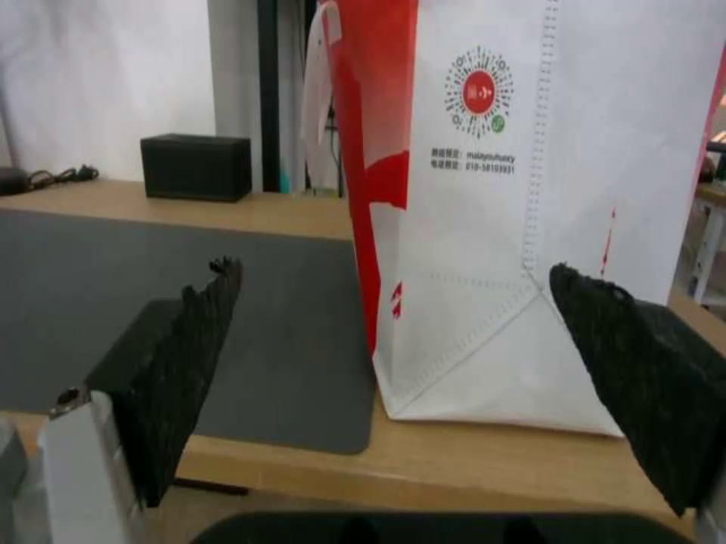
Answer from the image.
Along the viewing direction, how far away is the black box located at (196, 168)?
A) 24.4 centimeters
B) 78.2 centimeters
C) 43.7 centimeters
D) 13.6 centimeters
B)
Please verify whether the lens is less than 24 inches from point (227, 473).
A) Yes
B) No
A)
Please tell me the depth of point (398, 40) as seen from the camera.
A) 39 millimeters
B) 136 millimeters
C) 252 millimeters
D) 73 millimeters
C)
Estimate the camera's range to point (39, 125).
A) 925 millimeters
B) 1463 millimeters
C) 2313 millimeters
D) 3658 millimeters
A)
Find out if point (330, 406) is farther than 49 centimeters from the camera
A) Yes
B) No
B)
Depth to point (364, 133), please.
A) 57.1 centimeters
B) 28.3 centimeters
B)
